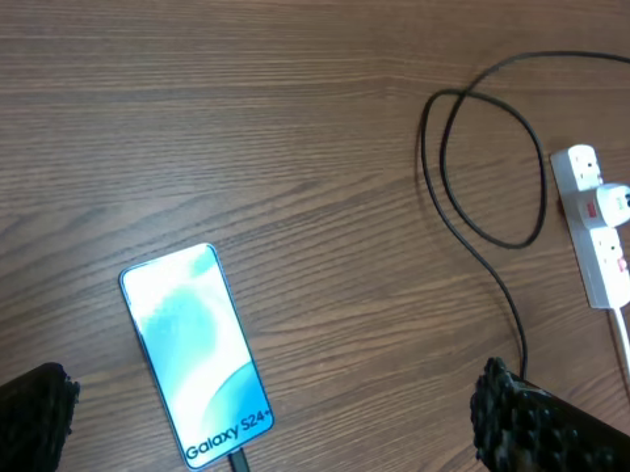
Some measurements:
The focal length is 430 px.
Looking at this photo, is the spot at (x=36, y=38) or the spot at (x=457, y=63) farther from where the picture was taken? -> the spot at (x=457, y=63)
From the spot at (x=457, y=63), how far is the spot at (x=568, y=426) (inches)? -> about 20.5 inches
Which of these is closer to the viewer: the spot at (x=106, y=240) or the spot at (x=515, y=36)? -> the spot at (x=106, y=240)
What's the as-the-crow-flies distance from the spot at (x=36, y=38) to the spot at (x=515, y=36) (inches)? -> about 22.0 inches
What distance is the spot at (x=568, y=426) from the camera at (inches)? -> about 2.8 inches
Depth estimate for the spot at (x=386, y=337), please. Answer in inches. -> about 16.2 inches
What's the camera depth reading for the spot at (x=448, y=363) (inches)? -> about 17.5 inches
